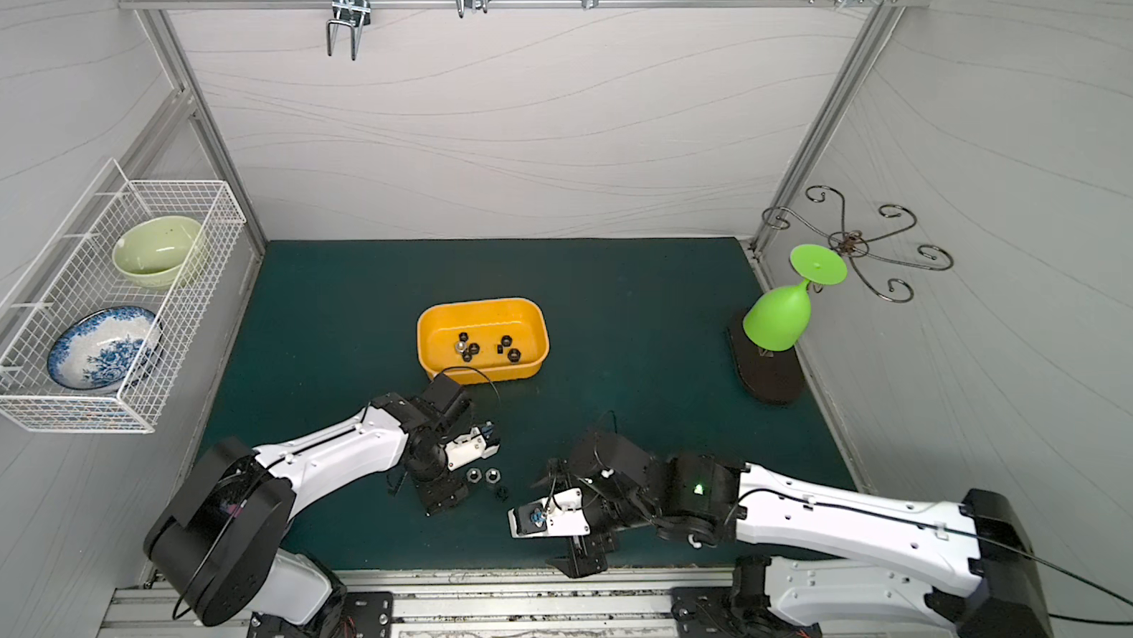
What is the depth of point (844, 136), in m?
0.98
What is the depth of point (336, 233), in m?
1.24
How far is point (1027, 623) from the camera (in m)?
0.40
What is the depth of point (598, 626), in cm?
75.1
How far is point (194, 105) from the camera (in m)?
0.95
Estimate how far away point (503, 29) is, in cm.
87.3
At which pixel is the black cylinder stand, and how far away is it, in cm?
(776, 375), 100.1 cm
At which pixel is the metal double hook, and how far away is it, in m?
(353, 7), 0.799 m
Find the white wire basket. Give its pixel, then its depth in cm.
(95, 333), 64.8 cm
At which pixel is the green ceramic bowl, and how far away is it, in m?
(150, 253), 0.732 m
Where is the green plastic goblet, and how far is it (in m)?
(777, 320), 0.801 m
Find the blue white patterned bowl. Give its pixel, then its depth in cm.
(110, 349), 65.6 cm
